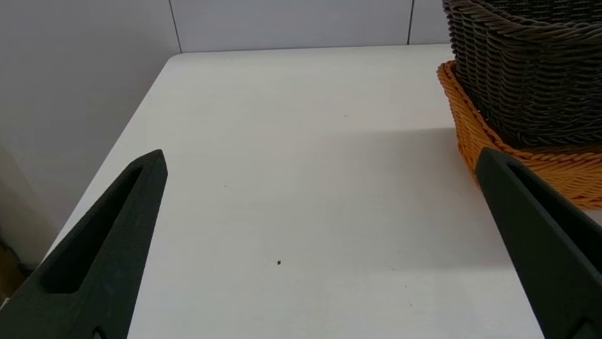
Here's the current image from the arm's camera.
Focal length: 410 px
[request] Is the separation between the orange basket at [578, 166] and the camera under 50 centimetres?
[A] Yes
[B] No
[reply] [A] Yes
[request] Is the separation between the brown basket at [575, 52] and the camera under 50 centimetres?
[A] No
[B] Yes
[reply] [B] Yes
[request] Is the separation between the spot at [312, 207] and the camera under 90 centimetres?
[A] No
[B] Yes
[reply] [B] Yes
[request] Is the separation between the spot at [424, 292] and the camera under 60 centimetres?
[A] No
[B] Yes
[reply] [B] Yes
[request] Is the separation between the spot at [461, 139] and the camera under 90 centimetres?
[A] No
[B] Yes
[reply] [B] Yes
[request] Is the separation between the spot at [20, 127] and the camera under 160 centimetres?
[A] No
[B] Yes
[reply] [B] Yes
